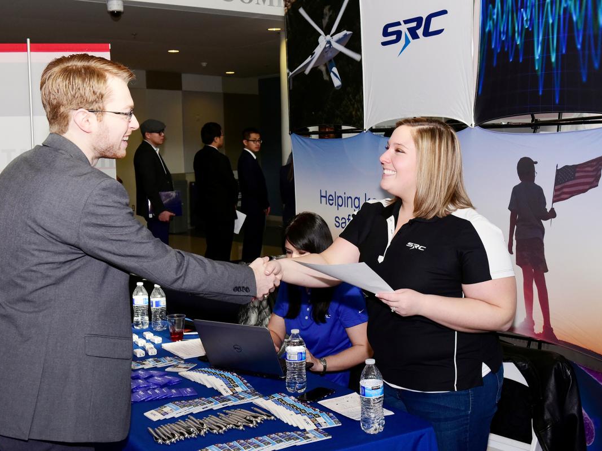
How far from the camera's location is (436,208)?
2083 millimetres

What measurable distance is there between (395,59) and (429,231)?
7.15 ft

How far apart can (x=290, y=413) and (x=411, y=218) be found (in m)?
0.73

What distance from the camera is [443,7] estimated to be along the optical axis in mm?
3556

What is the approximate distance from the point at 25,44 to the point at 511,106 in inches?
109

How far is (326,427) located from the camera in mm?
1913

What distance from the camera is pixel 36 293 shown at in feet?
5.28

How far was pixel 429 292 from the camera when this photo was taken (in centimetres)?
203

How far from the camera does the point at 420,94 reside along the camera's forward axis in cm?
379

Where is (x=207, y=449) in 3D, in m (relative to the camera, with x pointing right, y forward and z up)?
(-0.25, 1.79, -0.60)

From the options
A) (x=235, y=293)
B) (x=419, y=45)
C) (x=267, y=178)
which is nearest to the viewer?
(x=235, y=293)

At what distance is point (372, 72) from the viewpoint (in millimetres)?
4241

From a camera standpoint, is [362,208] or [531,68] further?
[531,68]

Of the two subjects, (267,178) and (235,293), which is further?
(267,178)

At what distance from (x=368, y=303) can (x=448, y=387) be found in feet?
1.29

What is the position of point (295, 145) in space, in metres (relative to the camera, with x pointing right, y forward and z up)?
(-0.04, 5.24, 0.64)

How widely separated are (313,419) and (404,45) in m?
2.60

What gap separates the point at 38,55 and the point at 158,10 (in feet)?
11.1

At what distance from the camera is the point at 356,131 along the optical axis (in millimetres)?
4668

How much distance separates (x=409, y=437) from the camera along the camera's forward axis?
6.18ft

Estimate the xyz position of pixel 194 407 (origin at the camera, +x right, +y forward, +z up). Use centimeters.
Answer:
(-33, 208, -57)

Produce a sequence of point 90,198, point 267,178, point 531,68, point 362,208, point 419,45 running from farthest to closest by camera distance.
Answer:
point 267,178 > point 419,45 > point 531,68 > point 362,208 > point 90,198

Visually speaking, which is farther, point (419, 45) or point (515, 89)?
point (419, 45)
